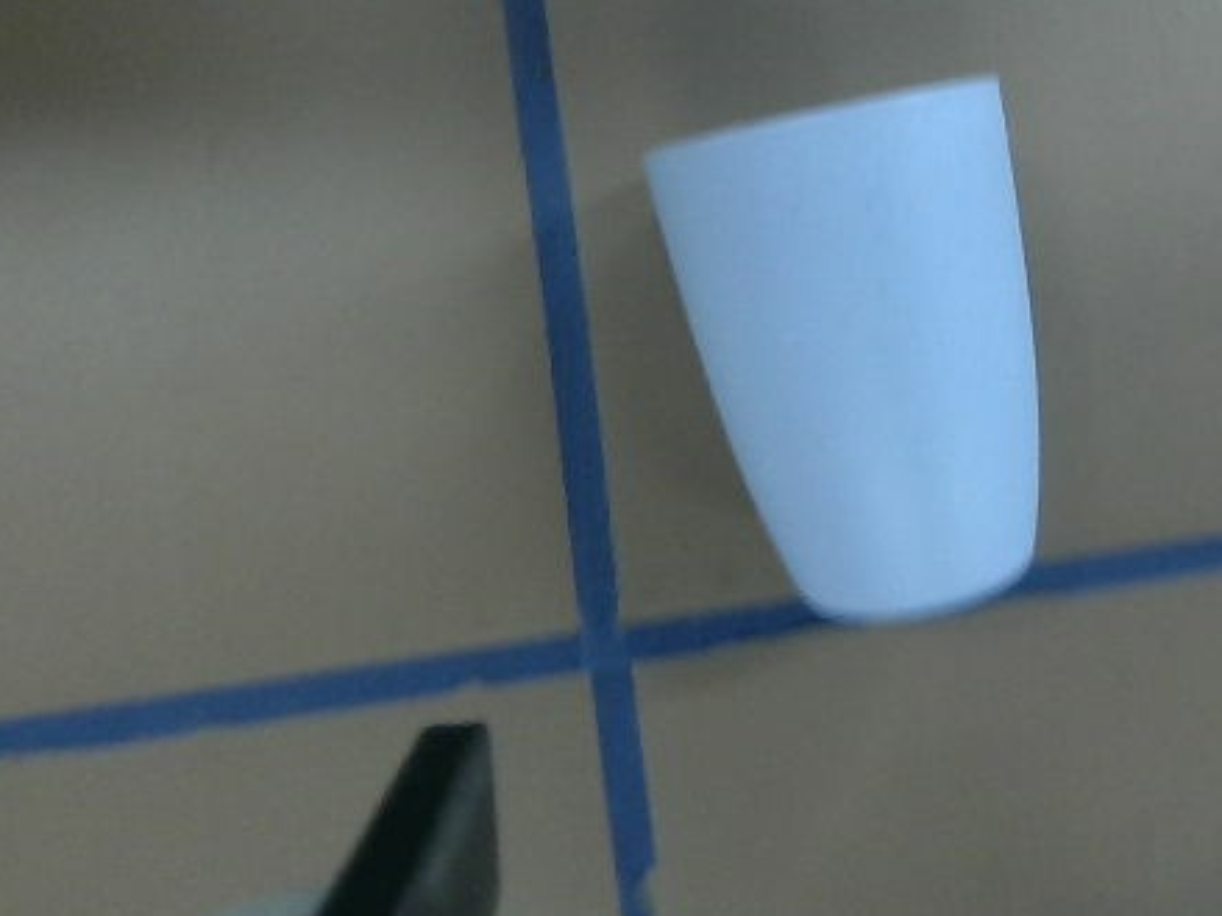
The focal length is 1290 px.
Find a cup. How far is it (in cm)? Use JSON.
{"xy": [842, 238], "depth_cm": 24.9}
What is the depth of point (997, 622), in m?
0.319
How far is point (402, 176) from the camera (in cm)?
29.8
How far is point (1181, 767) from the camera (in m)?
0.326
